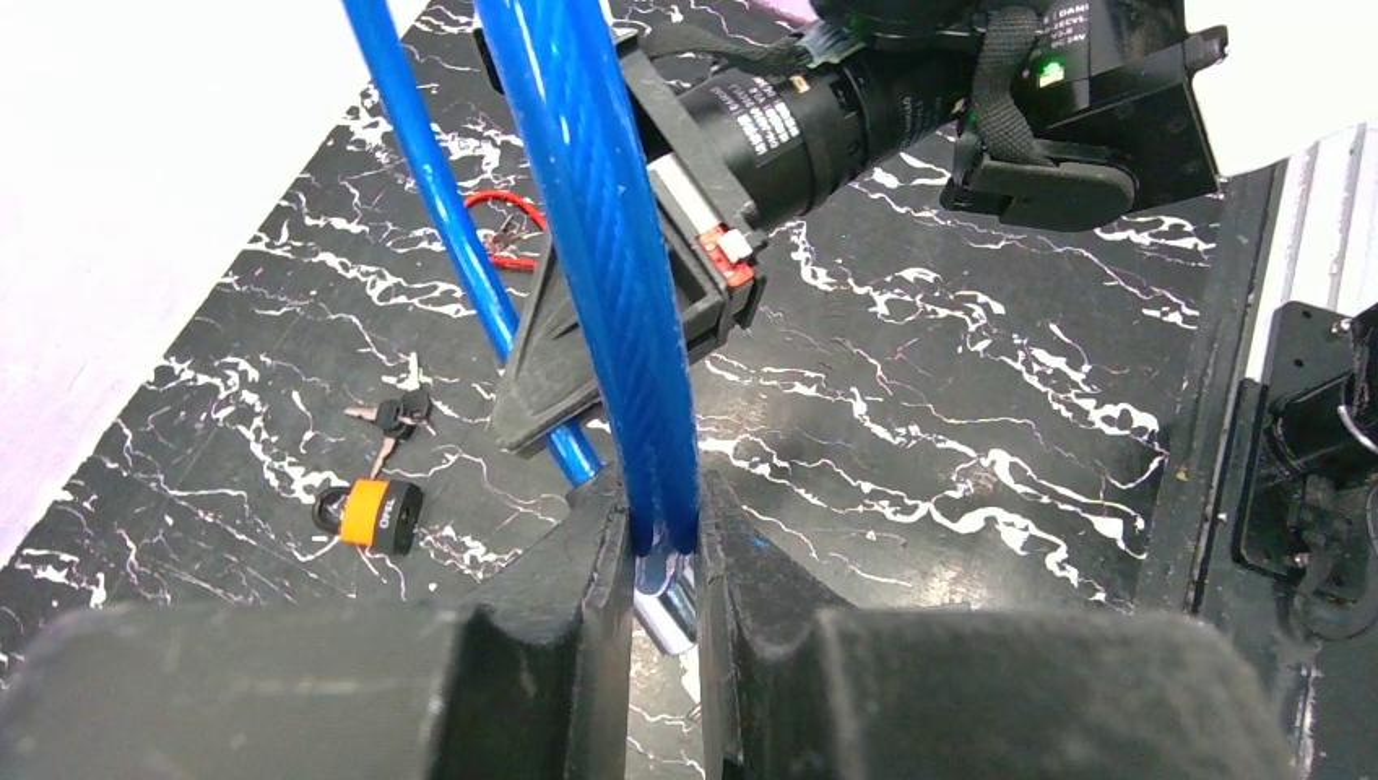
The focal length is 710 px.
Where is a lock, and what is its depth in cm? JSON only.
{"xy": [376, 520], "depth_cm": 45.6}
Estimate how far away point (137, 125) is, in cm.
46.9
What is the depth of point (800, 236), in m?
0.543
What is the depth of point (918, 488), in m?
0.467
